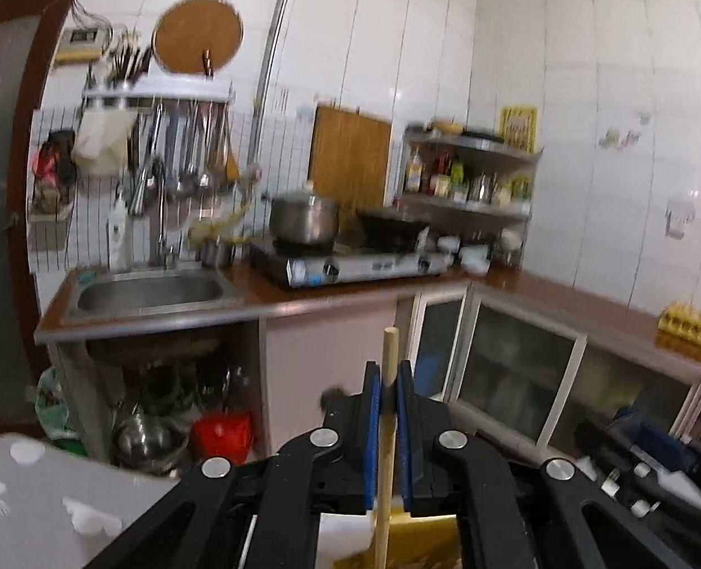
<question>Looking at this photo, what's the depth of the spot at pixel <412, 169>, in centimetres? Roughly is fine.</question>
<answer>I'd say 176 cm.</answer>
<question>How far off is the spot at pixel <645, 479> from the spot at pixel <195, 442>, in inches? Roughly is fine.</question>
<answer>They're about 50 in apart.</answer>
